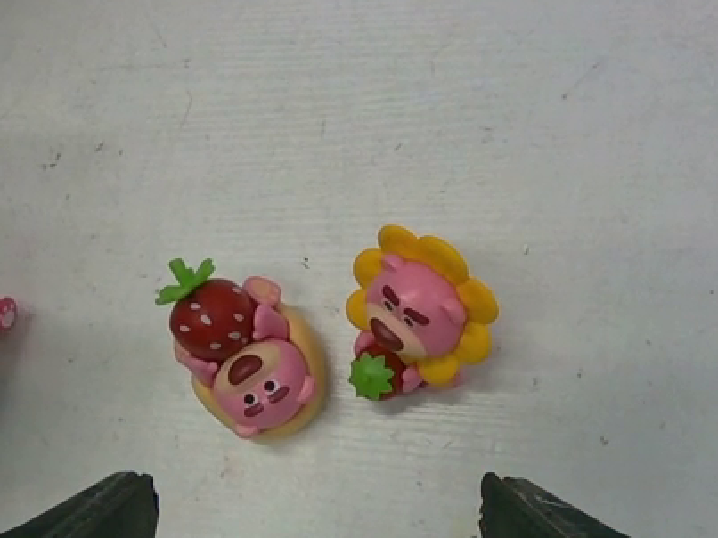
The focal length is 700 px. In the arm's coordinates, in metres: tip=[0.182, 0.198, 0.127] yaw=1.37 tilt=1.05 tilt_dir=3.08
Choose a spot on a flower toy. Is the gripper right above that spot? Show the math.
Flower toy: pixel (421, 312)
Where the gripper would land: (389, 476)
Offset right in the image ≈ 0.018 m
Offset up in the image ≈ 0.051 m
Image right, in the arm's axes = (cos(yaw), sin(yaw)) = (cos(1.37), sin(1.37)) = (0.199, 0.980)
Image up, in the arm's axes = (-sin(yaw), cos(yaw)) = (-0.980, 0.199)
Move = offset right × image right + offset up × image up = 0.018 × (0.199, 0.980) + 0.051 × (-0.980, 0.199) = (-0.046, 0.028) m
Goal = tip + move = (0.182, 0.198) + (-0.046, 0.028) = (0.136, 0.226) m
Length of the move = √((-0.046)² + 0.028²) = 0.054 m
Lined up (within 0.02 m)? 0.054 ≥ 0.02, so no
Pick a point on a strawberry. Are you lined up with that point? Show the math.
Strawberry: pixel (211, 317)
Where the gripper would land: (389, 476)
Offset right in the image ≈ -0.056 m
Offset up in the image ≈ 0.054 m
Image right, in the arm's axes = (cos(yaw), sin(yaw)) = (cos(1.37), sin(1.37)) = (0.199, 0.980)
Image up, in the arm's axes = (-sin(yaw), cos(yaw)) = (-0.980, 0.199)
Move = offset right × image right + offset up × image up = -0.056 × (0.199, 0.980) + 0.054 × (-0.980, 0.199) = (-0.064, -0.044) m
Goal = tip + move = (0.182, 0.198) + (-0.064, -0.044) = (0.118, 0.154) m
Length of the move = √((-0.064)² + (-0.044)²) = 0.078 m
Lined up (within 0.02 m)? 0.078 ≥ 0.02, so no
